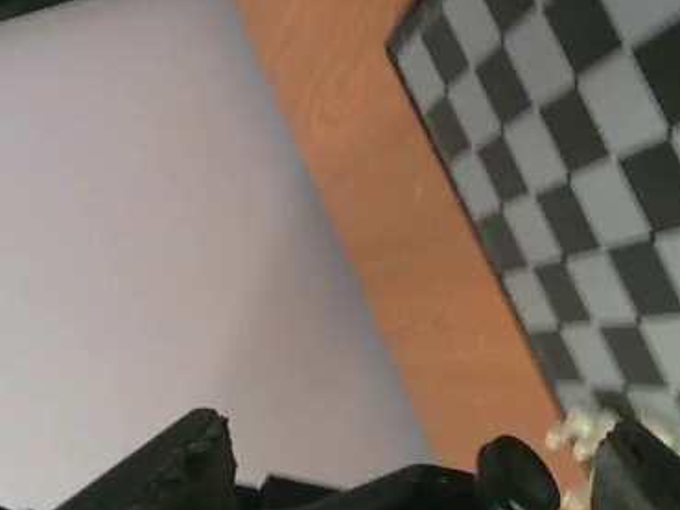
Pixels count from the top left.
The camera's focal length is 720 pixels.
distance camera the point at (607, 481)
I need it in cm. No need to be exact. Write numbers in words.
nine centimetres

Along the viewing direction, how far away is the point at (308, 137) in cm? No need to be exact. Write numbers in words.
sixty-three centimetres

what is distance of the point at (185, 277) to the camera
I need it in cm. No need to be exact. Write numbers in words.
seventy centimetres

